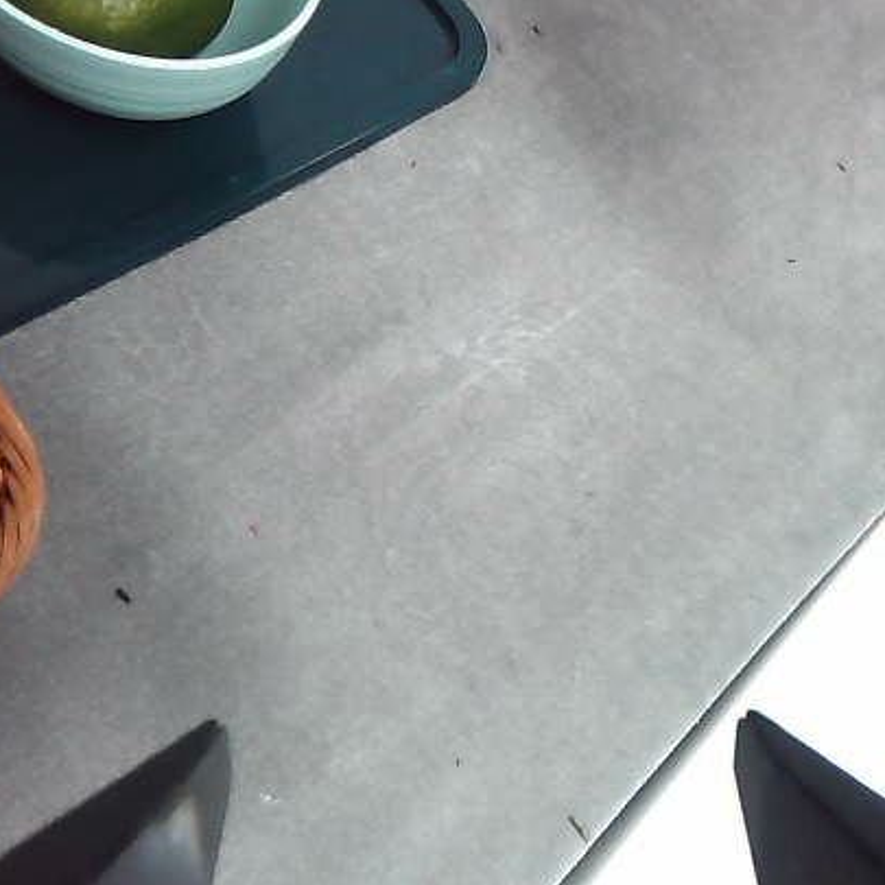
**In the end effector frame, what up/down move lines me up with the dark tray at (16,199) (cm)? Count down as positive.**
-5.2

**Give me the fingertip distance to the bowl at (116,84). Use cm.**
25.0

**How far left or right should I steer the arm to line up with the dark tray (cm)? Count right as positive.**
-14.5

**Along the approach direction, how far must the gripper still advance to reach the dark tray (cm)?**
21.4

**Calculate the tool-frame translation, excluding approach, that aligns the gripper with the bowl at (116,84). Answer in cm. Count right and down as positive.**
(-10.8, -8.4)

